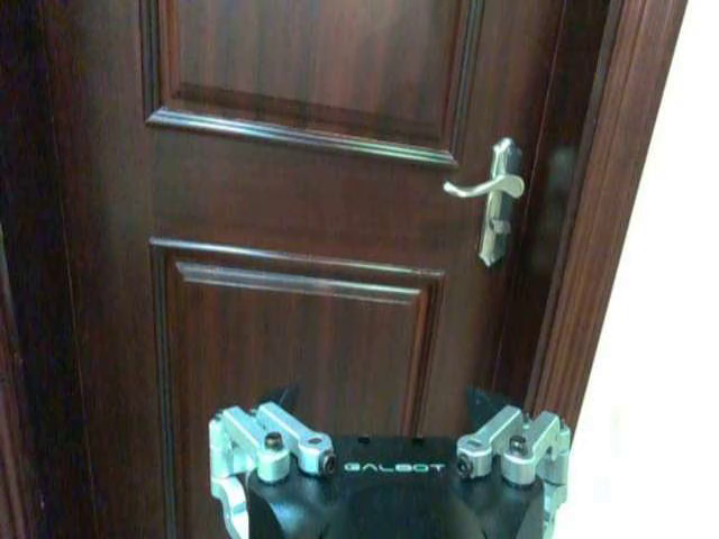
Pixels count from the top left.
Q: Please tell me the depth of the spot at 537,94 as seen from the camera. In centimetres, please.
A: Looks like 52.9cm.
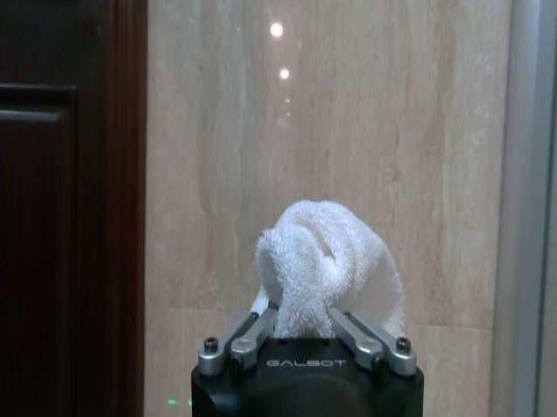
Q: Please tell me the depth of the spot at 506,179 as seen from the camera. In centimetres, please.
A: Looks like 40.4cm.
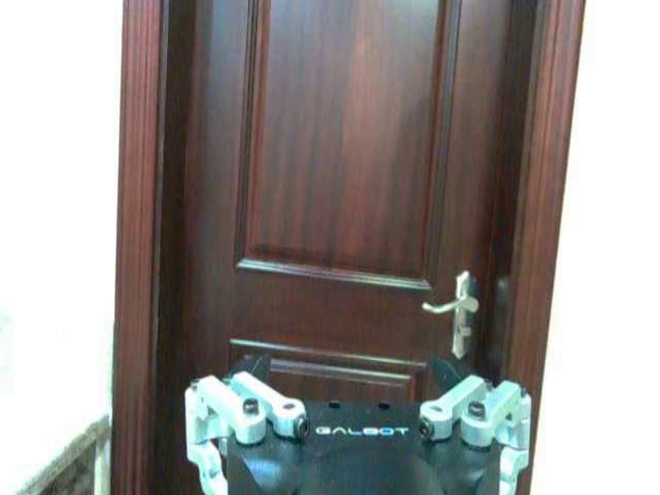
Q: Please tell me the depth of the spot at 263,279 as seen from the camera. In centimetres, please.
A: Looks like 74.7cm.
